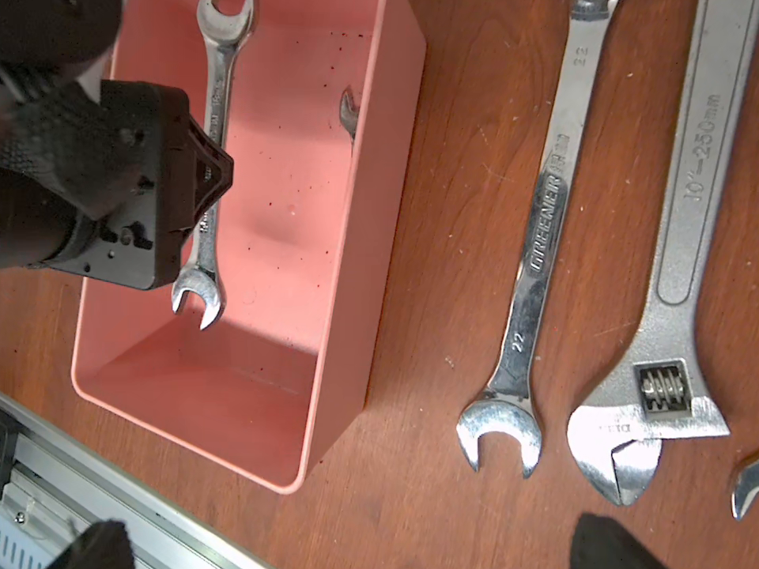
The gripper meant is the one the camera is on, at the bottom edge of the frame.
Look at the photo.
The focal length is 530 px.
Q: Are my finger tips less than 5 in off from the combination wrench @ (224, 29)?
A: no
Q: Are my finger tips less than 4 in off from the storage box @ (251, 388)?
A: no
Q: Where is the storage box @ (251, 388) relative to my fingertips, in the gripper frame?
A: left 2.9 in, down 5.2 in, forward 7.9 in
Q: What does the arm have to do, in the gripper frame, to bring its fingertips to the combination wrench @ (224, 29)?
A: left 2.8 in, up 2.5 in, forward 8.4 in
